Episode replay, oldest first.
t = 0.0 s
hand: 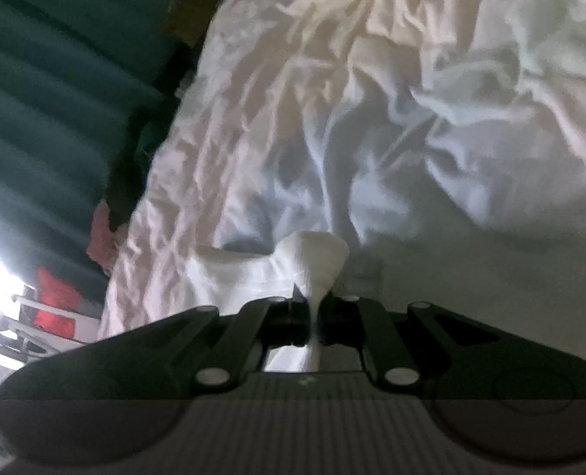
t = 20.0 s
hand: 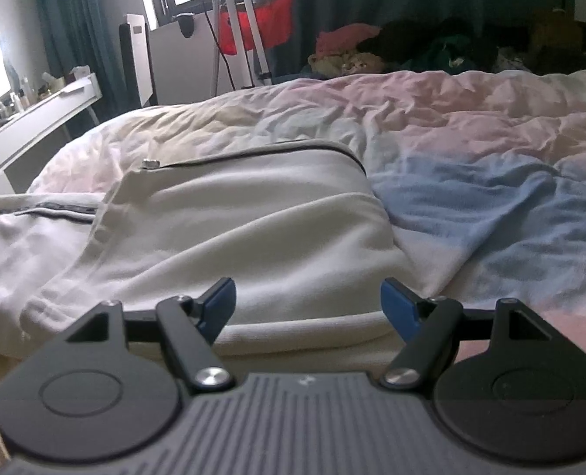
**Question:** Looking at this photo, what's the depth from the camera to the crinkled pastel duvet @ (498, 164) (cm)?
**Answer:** Around 30.6 centimeters.

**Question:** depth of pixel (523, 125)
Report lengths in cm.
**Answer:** Around 35.4 centimeters.

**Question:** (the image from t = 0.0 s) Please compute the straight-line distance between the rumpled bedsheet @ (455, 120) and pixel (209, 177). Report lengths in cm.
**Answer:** Around 27.6 centimeters.

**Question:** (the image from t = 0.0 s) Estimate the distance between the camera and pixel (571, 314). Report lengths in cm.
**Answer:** Around 9.6 centimeters.

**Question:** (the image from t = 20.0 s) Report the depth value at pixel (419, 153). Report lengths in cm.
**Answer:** Around 36.4 centimeters.

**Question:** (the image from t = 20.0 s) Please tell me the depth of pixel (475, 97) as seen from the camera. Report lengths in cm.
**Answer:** Around 42.1 centimeters.

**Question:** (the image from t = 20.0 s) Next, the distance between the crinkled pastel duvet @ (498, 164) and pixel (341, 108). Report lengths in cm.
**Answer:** Around 26.6 centimeters.

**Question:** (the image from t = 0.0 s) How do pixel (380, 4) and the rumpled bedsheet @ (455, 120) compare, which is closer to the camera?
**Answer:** The rumpled bedsheet @ (455, 120).

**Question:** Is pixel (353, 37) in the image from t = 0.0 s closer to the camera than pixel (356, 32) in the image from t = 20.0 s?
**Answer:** Yes.

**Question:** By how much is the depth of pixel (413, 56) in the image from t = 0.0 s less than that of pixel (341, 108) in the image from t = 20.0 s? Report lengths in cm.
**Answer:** 28.7 centimeters.

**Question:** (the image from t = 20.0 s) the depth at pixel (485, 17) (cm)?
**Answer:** Around 100.8 centimeters.

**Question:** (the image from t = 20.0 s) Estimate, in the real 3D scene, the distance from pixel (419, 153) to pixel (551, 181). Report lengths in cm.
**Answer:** Around 16.6 centimeters.

